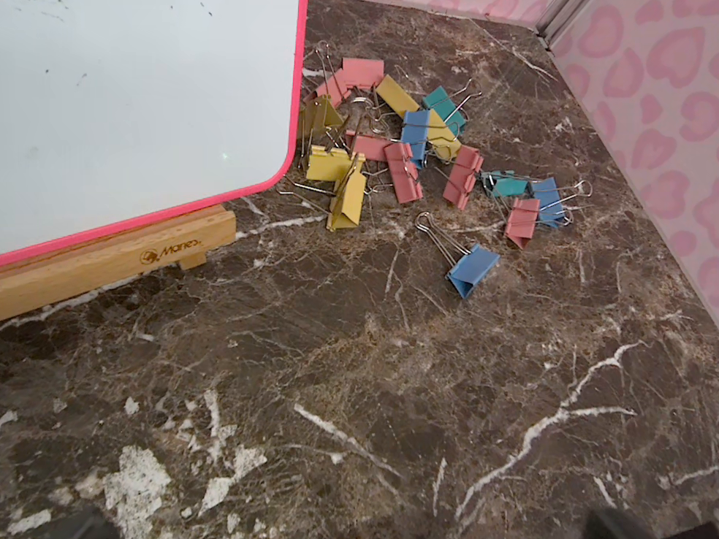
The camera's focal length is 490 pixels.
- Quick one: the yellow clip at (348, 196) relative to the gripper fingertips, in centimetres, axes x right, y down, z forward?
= -0.2, -9.4, 30.7
